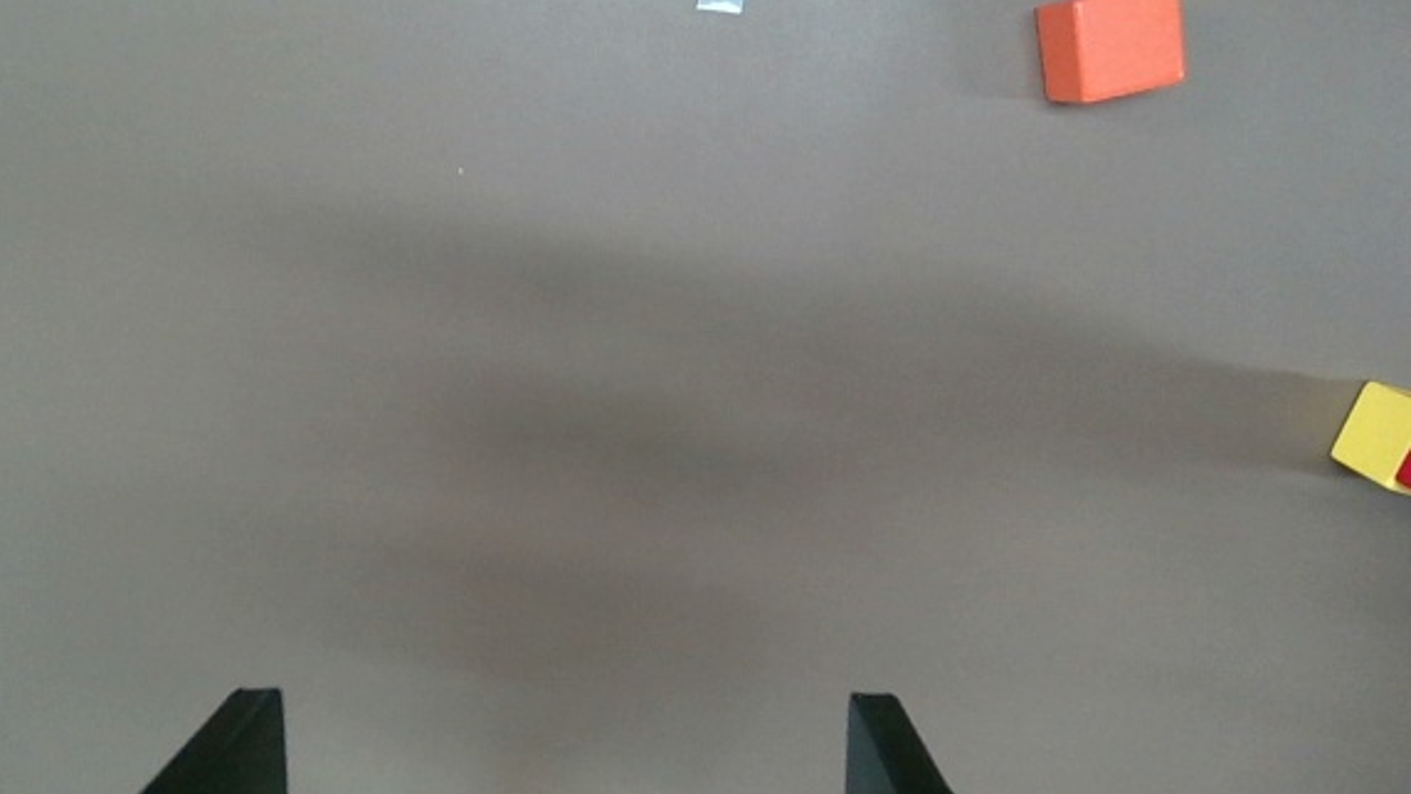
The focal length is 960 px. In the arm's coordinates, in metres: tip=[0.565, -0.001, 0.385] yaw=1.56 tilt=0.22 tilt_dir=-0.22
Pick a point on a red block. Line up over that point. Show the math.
Red block: pixel (1111, 45)
Where the gripper would land: (640, 256)
Offset right in the image ≈ 0.231 m
Offset up in the image ≈ 0.110 m
Image right, in the arm's axes = (cos(yaw), sin(yaw)) = (cos(1.56), sin(1.56)) = (0.011, 1.000)
Image up, in the arm's axes = (-sin(yaw), cos(yaw)) = (-1.000, 0.011)
Move = offset right × image right + offset up × image up = 0.231 × (0.011, 1.000) + 0.110 × (-1.000, 0.011) = (-0.107, 0.232) m
Target = tip + move = (0.565, -0.001) + (-0.107, 0.232) = (0.458, 0.231) m
Distance to move = √((-0.107)² + 0.232²) = 0.255 m
Lined up before moving (within 0.02 m)? 0.255 ≥ 0.02, so no
